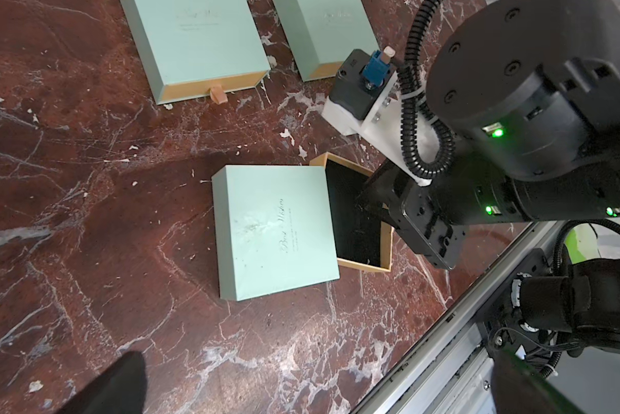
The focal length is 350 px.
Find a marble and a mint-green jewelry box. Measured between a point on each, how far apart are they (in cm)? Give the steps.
Marble: pixel (20, 216), depth ~ 21.5 cm
Mint-green jewelry box: pixel (274, 228), depth ~ 26.9 cm
Offset across the image ~ 15.2 cm
Depth offset = 26.9 - 21.5 = 5.4 cm
Distance = sqrt(offset across the image**2 + depth offset**2) = sqrt(15.2**2 + 5.4**2) = 16.1 cm
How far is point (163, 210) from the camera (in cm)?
26.2
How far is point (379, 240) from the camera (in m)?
0.34
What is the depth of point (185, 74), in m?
0.26
